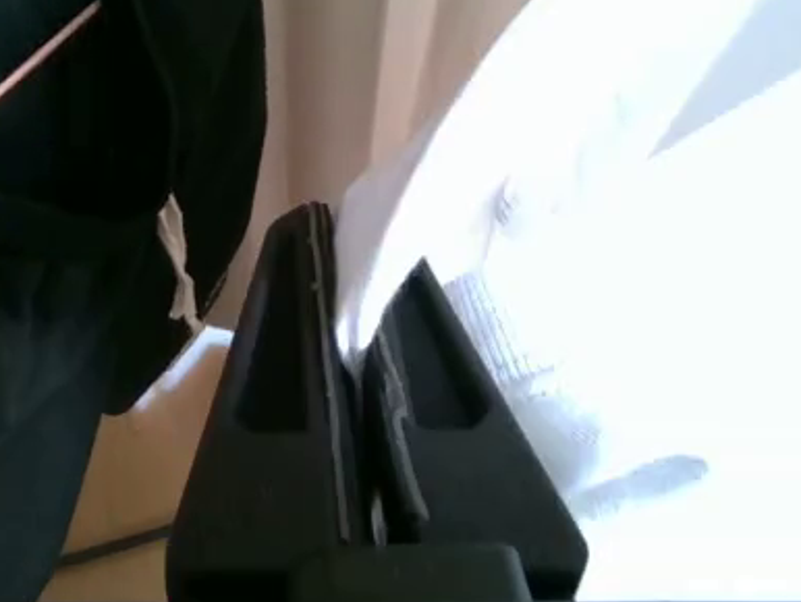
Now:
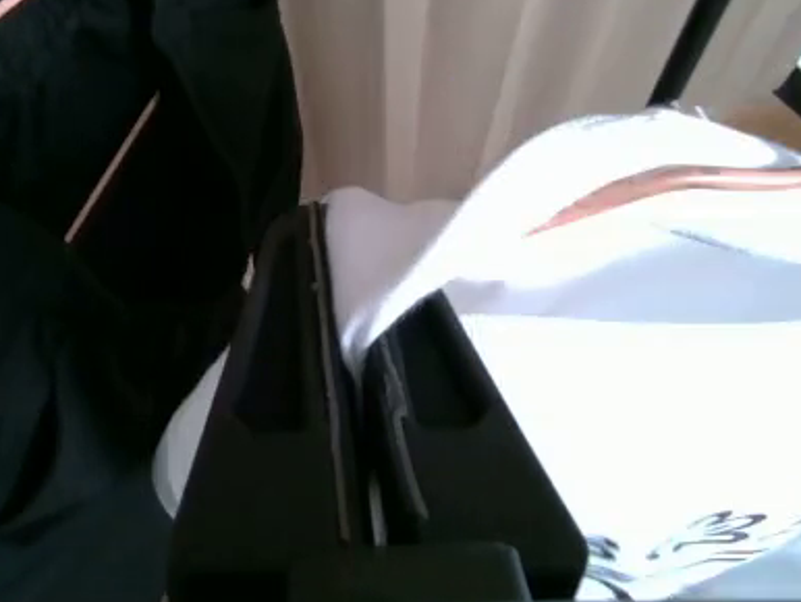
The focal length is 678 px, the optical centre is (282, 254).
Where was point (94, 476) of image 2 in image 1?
out of view
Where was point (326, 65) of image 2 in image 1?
[312, 84]
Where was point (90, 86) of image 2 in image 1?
out of view
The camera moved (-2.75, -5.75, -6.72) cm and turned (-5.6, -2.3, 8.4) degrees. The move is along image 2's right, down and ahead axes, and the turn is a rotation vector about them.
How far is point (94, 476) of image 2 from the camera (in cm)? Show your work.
Same point in image 1: out of view, so can't triangulate
Depth ≈ 36.5 cm
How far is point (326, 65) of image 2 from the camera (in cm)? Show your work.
Same point in image 1: (312, 84)
Lens distortion: small
Corrected for the turn = (312, 84) rotated by (5.6, 2.3, -8.4) degrees = (310, 7)
Parallax in y = 7 - 65 = -58 px
Pixels from centre = 7 - 254 = -247 px
Depth = (focal length * move down - pixels from centre * move ahead) / parallax = (678 * (-5.75) - (-247) * (-6.72)) / (-58) = (-3898.5 - 1659.84) / (-58) = -5558.34 / (-58) = 95.8 cm
